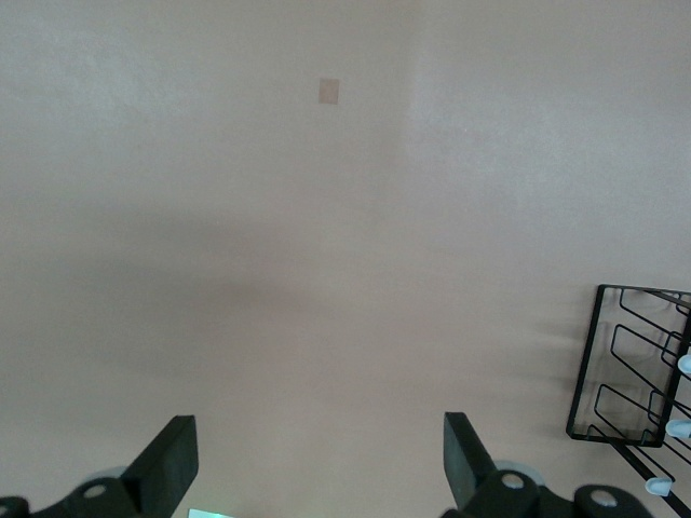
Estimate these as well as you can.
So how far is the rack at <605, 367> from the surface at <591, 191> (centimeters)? 24.4cm
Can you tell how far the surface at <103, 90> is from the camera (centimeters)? 52.1cm
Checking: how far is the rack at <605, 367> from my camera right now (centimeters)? 57.4cm
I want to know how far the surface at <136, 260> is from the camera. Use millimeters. 565mm
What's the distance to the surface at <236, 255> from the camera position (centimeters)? 55.9cm
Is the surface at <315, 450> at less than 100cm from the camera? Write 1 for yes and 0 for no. 1
